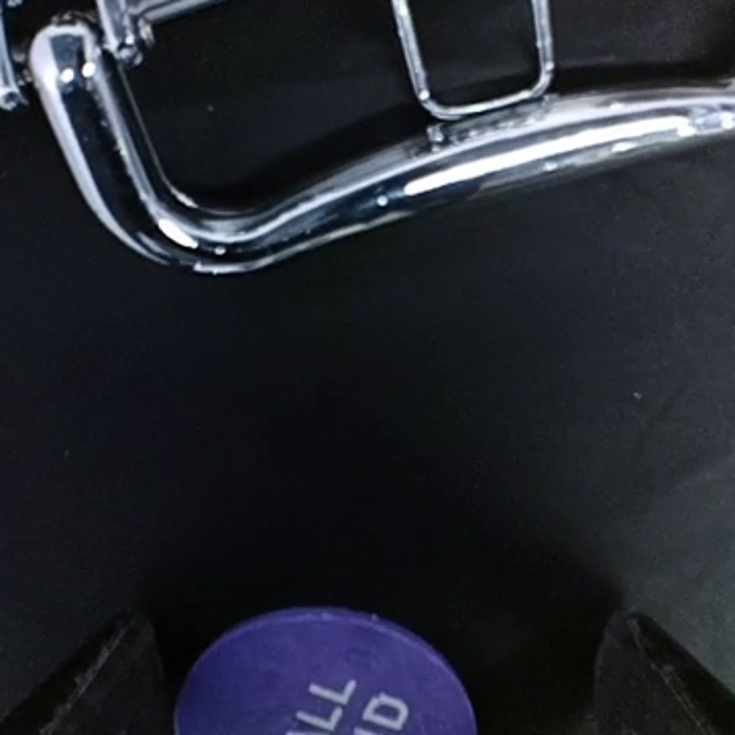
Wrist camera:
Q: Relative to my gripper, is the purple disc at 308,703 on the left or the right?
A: Left
